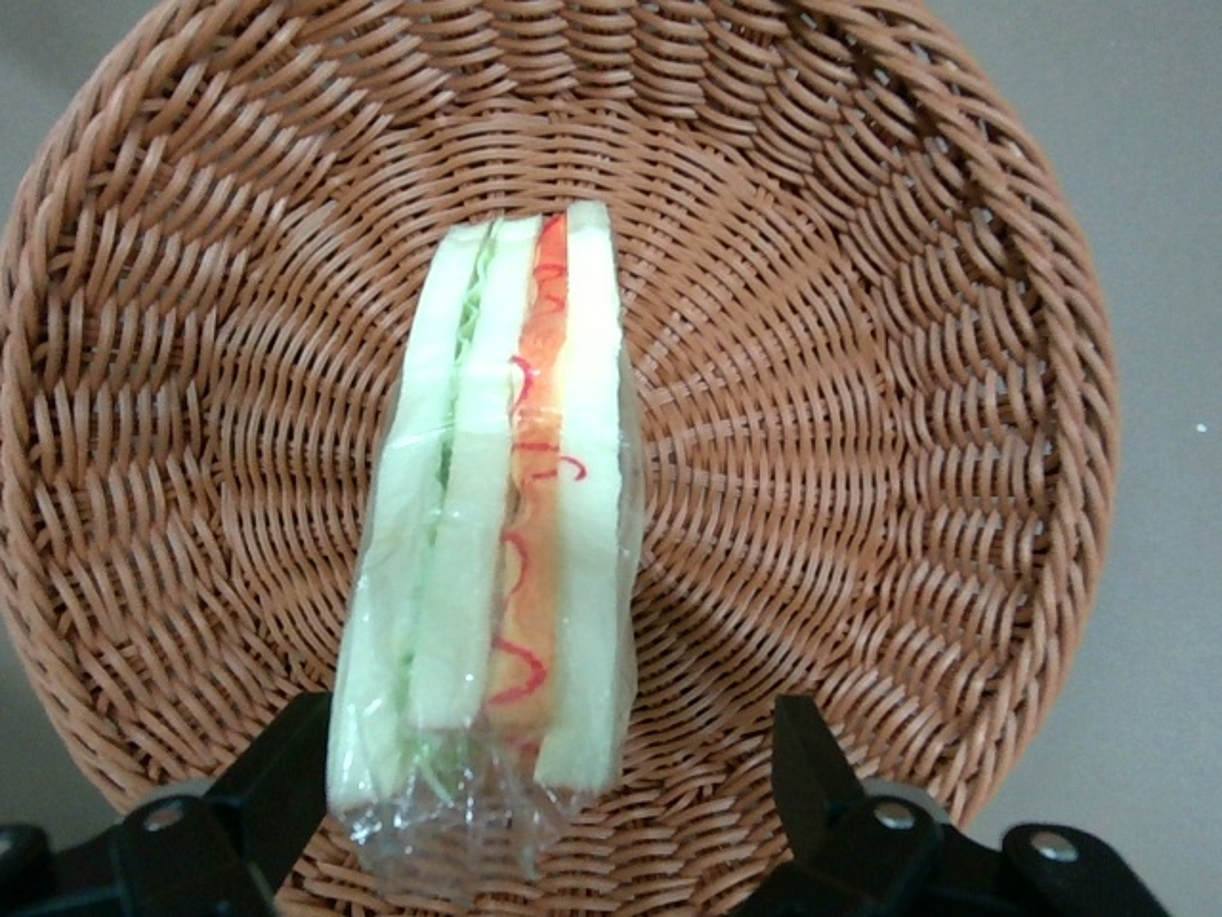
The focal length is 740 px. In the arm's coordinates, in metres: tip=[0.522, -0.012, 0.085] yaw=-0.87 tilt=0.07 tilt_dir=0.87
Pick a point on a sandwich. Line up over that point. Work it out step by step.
Sandwich: pixel (499, 554)
Spot straight below the gripper: (561, 705)
Gap right in the picture ≈ -0.009 m
Gap up in the picture ≈ 0.039 m
Picture right, in the arm's axes = (cos(yaw), sin(yaw)) = (cos(-0.87), sin(-0.87)) = (0.645, -0.764)
Picture up, in the arm's axes = (-sin(yaw), cos(yaw)) = (0.764, 0.645)
Move = gap right · picture right + gap up · picture up = -0.009 · (0.645, -0.764) + 0.039 · (0.764, 0.645) = (0.024, 0.032) m
Target = tip + move = (0.522, -0.012) + (0.024, 0.032) = (0.546, 0.020) m
Distance to move = √(0.024² + 0.032²) = 0.040 m
Already lined up (within 0.02 m)? 0.040 ≥ 0.02, so no
